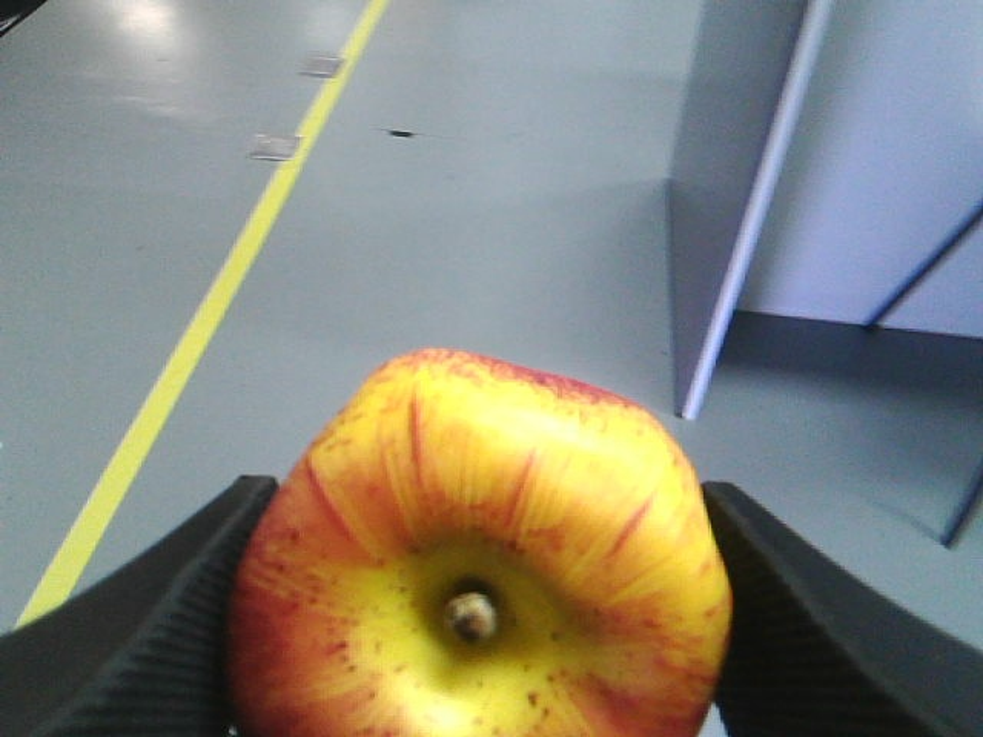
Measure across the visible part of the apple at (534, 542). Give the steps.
True span ≈ 6.5 cm
Opposite edges: (249, 542), (713, 542)
Span in pixels = 713 − 249 = 464 px
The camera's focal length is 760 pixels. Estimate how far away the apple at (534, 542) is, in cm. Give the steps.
Depth = focal length × true span / span in pixels = 760 × 6.5 / 464 = 10.6 cm
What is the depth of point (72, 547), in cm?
130.3
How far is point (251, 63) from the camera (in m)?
2.392
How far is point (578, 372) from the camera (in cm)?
154.8
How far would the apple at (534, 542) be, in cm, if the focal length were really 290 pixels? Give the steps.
Depth = focal length × true span / span in pixels = 290 × 6.5 / 464 = 4.1 cm
